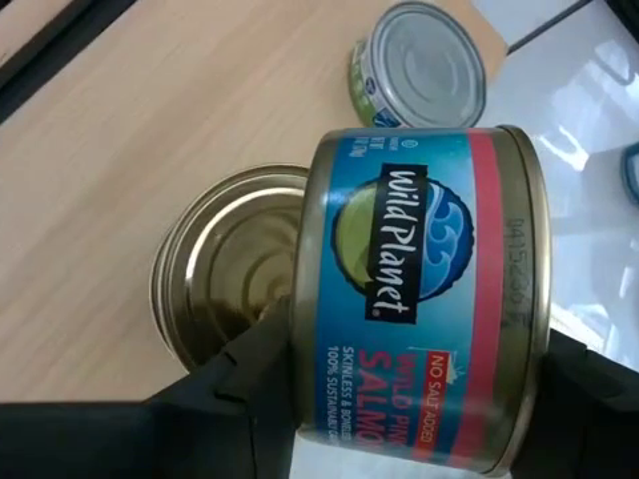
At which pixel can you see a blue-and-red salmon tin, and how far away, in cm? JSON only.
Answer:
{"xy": [417, 288], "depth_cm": 7.2}

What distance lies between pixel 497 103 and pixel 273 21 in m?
0.232

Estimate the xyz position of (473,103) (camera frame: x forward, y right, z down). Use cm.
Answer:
(26.0, 9.5, -8.4)

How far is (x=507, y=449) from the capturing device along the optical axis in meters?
0.075

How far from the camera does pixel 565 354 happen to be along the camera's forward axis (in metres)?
0.069

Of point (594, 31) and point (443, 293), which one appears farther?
point (594, 31)

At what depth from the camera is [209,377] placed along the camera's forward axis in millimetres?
66

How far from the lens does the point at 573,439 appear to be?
60 millimetres

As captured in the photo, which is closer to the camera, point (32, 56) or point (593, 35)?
point (32, 56)

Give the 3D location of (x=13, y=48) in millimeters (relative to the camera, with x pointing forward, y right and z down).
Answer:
(202, -137, -86)

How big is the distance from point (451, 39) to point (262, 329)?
0.240 m

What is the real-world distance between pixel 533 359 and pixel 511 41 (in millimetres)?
420

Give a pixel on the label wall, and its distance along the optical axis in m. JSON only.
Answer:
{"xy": [451, 398], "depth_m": 0.072}

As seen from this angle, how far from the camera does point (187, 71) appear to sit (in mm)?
224

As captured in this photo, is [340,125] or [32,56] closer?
[32,56]

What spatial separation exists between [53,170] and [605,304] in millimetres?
470

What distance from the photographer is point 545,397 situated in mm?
67

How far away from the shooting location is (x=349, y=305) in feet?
0.243

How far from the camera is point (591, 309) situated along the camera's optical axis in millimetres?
404
